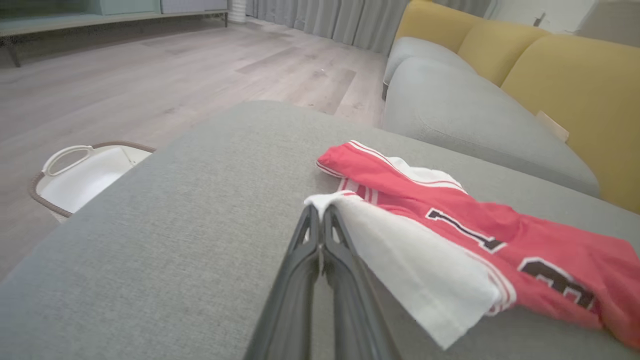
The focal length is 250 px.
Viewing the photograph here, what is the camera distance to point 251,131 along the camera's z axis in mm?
359

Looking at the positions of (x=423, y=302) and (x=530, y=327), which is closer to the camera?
(x=423, y=302)

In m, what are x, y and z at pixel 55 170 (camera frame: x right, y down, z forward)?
(-0.558, -0.041, 0.489)

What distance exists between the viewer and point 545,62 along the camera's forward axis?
1.080 m

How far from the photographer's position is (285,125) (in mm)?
390

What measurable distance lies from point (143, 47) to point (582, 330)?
2.268 metres

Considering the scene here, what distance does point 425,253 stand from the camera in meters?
0.119

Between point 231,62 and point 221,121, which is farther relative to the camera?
point 231,62

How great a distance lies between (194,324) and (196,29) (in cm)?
283.2

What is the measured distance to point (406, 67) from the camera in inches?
49.93

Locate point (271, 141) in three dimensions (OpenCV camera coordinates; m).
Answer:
(-0.067, -0.068, 0.341)

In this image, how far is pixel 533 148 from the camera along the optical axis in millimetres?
632

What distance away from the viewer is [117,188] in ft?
0.806

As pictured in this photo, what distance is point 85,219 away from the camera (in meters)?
0.213

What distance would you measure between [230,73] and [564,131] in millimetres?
1705

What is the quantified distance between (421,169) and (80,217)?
35.2cm

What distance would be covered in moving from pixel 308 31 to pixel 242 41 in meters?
1.553

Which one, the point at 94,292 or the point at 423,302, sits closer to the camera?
the point at 423,302

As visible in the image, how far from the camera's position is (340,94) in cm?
168.9

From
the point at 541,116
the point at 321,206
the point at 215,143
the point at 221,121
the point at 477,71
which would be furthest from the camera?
the point at 477,71

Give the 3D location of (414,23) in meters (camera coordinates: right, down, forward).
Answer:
(0.951, -1.666, 2.384)

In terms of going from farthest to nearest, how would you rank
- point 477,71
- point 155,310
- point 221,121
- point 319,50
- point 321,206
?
point 319,50, point 477,71, point 221,121, point 155,310, point 321,206

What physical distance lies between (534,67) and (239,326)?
5.380 ft
